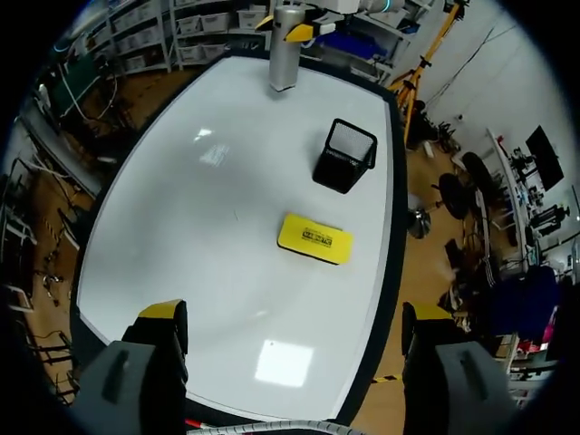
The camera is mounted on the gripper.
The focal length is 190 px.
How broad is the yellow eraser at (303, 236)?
It measures about 4.9 cm.

